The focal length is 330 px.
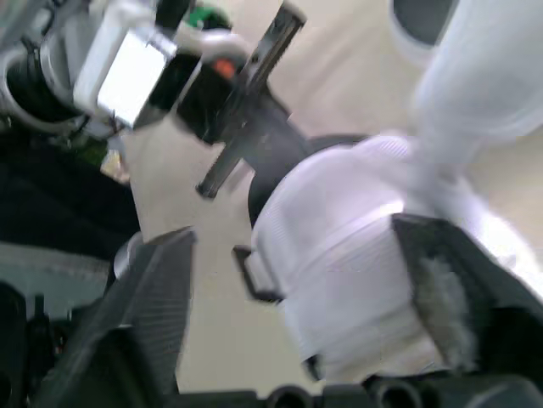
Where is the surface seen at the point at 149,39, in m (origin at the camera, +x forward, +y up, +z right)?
(0.131, 0.066, -0.050)

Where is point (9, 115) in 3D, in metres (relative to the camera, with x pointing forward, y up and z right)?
(0.247, 0.068, -0.200)

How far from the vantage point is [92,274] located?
775 mm

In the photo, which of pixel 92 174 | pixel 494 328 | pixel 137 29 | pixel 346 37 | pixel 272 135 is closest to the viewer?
pixel 494 328

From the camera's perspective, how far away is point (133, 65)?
13.5 cm

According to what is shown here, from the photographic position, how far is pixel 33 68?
0.229 meters

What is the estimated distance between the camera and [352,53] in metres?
0.245

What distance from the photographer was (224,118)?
17.3cm

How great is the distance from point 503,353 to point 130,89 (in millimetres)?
150

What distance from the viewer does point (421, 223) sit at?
0.085m

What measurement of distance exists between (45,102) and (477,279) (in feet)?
0.942

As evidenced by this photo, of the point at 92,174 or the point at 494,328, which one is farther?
the point at 92,174

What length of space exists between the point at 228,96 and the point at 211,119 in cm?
1.5

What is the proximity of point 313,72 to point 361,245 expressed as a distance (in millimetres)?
193

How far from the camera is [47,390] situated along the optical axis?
2.22 inches

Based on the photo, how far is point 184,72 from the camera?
0.153 m

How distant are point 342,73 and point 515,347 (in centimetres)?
22.3

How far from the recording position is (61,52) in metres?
0.212

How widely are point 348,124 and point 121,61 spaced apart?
0.499 ft

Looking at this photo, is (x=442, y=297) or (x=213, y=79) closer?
(x=442, y=297)

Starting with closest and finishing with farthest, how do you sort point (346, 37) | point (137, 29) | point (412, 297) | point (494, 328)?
point (494, 328) < point (412, 297) < point (137, 29) < point (346, 37)

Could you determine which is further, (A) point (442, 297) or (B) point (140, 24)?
(B) point (140, 24)

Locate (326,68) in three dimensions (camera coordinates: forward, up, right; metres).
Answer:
(0.255, 0.105, 0.041)
